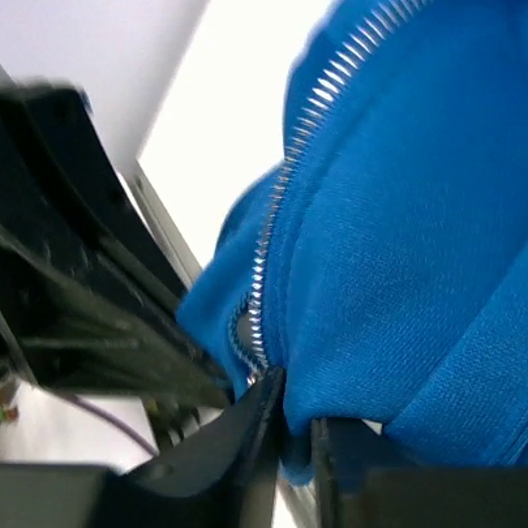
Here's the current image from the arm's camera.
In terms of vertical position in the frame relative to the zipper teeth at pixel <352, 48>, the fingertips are further down.
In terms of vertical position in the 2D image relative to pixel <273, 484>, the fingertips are further up.
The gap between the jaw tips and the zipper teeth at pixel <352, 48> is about 9 centimeters.
